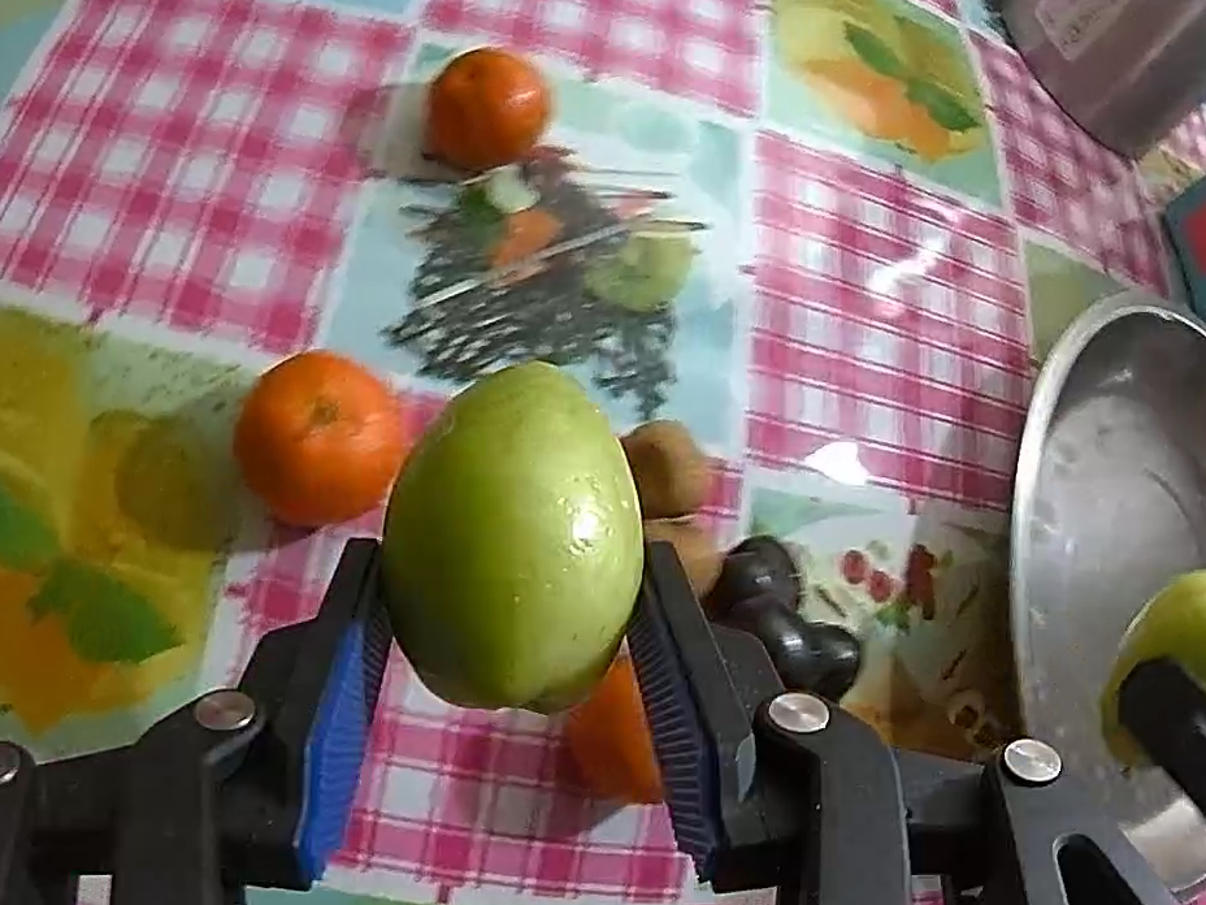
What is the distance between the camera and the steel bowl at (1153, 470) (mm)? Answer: Close to 250 mm.
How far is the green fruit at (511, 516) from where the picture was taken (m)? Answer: Looks like 0.095 m.
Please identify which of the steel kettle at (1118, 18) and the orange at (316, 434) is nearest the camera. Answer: The closer one is the orange.
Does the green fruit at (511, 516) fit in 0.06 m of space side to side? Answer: Yes
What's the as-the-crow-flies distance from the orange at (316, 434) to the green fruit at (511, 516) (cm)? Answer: They're about 8.4 cm apart.
